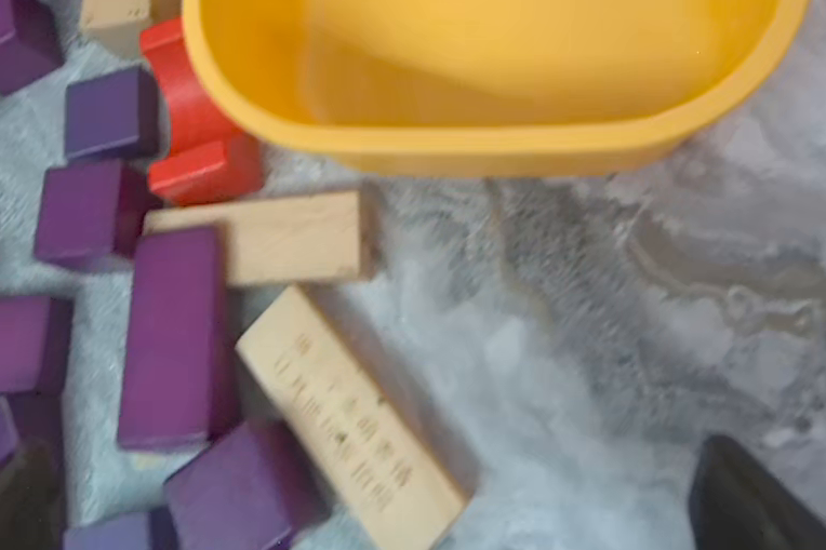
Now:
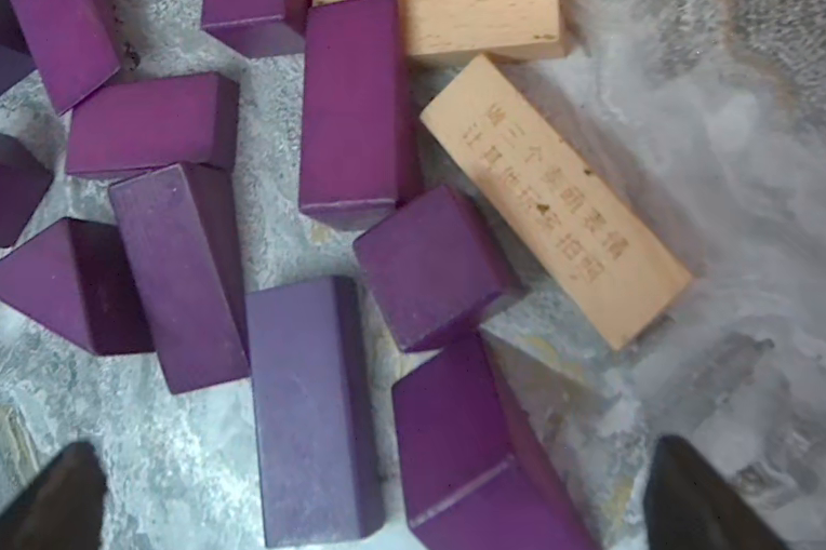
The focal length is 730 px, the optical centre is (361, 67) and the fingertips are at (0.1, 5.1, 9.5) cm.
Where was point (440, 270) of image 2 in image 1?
[243, 510]
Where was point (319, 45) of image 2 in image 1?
[146, 276]
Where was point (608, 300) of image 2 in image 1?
[394, 528]
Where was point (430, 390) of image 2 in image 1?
out of view
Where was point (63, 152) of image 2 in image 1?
out of view
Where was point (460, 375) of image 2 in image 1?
out of view
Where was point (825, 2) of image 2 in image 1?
[577, 238]
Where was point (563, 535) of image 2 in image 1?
out of view
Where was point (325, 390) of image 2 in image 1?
out of view
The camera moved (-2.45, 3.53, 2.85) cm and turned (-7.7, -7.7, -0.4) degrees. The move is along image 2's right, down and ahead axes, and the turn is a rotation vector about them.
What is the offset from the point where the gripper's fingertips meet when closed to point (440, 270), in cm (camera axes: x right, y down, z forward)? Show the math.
In image 1: (243, 510)
Lens distortion: small, but non-square pixels can throw off triangulation
Depth by eye ≈ 17.9 cm
Right of the camera ≈ 2.0 cm
Down from the camera ≈ 4.6 cm
From the fingertips = (right, down, depth) - fingertips = (2.0, 4.6, 17.9) - (0.1, 5.1, 9.5) = (1.9, -0.5, 8.4) cm
Would the fingertips close on that exact spot? no
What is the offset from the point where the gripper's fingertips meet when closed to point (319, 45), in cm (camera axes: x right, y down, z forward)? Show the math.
In image 1: (146, 276)
Lens distortion: small, but non-square pixels can throw off triangulation
Depth by eye ≈ 21.3 cm
Right of the camera = (x - centre x) * depth / focal length = (319 - 361) * 21.3 / 730 = -1.2 cm
Down from the camera = (y - centre y) * depth / focal length = (45 - 67) * 21.3 / 730 = -0.6 cm
From the fingertips = (right, down, depth) - fingertips = (-1.2, -0.6, 21.3) - (0.1, 5.1, 9.5) = (-1.3, -5.7, 11.8) cm
Would the fingertips close on that exact spot? no
